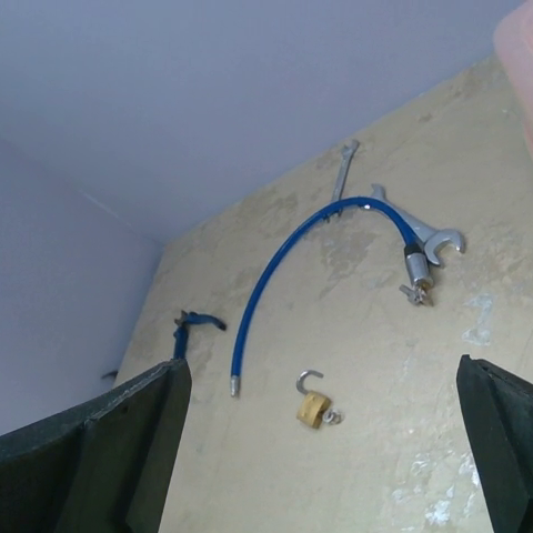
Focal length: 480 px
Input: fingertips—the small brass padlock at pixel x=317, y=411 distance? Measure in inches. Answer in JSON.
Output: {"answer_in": 16.5}
